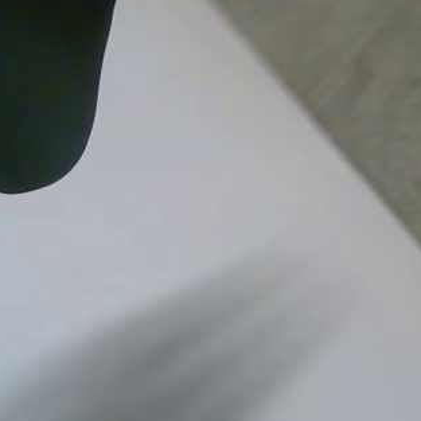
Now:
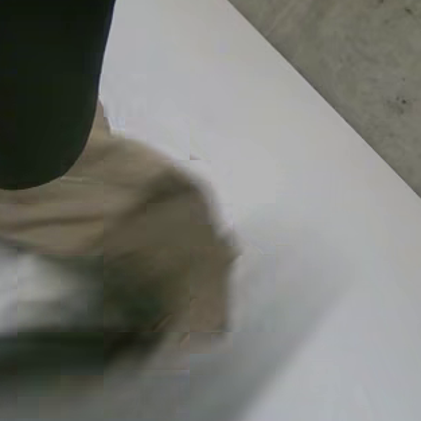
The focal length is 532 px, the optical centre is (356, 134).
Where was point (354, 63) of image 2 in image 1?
[388, 140]
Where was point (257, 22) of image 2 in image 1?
[297, 93]
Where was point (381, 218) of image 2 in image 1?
[406, 301]
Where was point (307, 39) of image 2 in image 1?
[344, 113]
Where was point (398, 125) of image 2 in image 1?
out of view
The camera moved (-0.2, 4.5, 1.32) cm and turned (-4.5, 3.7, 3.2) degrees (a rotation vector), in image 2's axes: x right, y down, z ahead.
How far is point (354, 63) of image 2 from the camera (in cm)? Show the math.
Match in image 1: (388, 140)
Lens distortion: small
Without the rotation = (388, 140) rotated by (4.5, -3.7, -3.2) degrees = (353, 97)
Parallax in y = 97 - 63 = 34 px
Pixels from centre = 97 - 134 = -37 px
Depth = (focal length · move down - pixels from centre · move ahead) / parallax = (532 · 4.5 - (-37) · 1.32) / 34 = (2394 - (-48.84)) / 34 = 2442.84 / 34 = 71.8 cm
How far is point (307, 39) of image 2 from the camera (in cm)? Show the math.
Match in image 1: (344, 113)
Lens distortion: small
Without the rotation = (344, 113) rotated by (4.5, -3.7, -3.2) degrees = (307, 72)
Parallax in y = 72 - 39 = 33 px
Pixels from centre = 72 - 134 = -62 px
Depth = (focal length · move down - pixels from centre · move ahead) / parallax = (532 · 4.5 - (-62) · 1.32) / 33 = (2394 - (-81.84)) / 33 = 2475.84 / 33 = 75.0 cm
